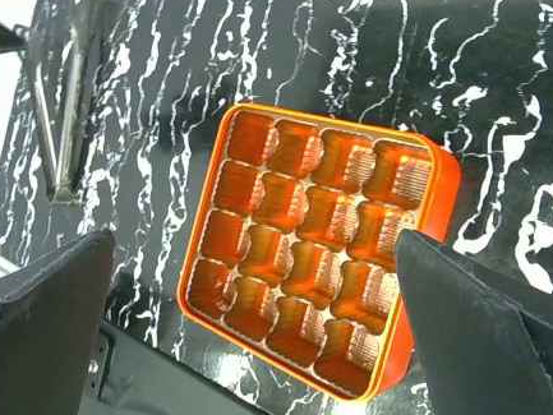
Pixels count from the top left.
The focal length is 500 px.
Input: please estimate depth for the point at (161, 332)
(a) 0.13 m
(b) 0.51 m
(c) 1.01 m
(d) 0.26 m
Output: b
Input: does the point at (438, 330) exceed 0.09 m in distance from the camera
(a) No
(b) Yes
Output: b
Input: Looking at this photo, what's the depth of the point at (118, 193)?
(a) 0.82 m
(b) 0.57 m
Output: b
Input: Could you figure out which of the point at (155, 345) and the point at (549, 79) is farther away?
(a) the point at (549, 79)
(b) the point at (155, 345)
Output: b
